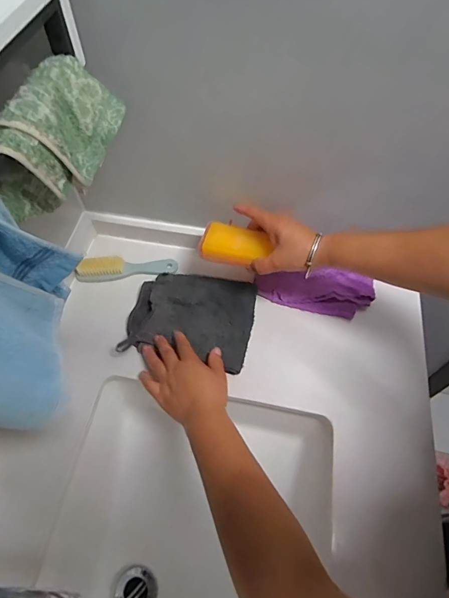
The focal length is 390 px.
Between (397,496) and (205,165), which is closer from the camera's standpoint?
(397,496)

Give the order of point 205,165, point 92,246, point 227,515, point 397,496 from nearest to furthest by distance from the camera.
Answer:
point 227,515 → point 397,496 → point 205,165 → point 92,246

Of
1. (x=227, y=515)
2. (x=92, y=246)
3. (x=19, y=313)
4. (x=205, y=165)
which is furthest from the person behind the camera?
(x=92, y=246)

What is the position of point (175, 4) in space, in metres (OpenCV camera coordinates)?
(-0.055, -0.328, 0.429)

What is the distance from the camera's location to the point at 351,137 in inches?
21.00

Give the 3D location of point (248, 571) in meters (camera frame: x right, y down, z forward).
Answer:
(0.021, 0.238, 0.342)

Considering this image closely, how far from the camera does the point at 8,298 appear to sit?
1.063 ft

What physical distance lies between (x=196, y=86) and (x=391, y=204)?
32.6 cm

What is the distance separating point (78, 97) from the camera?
391 millimetres

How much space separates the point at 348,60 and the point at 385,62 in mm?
41

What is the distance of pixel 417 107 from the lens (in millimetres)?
478

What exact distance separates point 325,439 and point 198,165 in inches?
18.00

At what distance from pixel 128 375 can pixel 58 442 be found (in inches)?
5.39

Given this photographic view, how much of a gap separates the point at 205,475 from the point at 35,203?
0.348 meters

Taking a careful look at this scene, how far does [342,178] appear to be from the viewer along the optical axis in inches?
22.77

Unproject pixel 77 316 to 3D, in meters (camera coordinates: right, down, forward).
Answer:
(-0.234, 0.028, 0.613)

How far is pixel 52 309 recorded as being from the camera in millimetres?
383

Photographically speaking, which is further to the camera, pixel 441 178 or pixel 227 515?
pixel 441 178

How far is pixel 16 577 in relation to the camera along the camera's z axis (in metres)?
0.479

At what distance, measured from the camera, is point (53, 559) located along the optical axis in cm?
52.8

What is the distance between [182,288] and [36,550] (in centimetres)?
41.4

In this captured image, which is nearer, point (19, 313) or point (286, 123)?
point (19, 313)

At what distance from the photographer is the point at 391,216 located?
1.945 feet
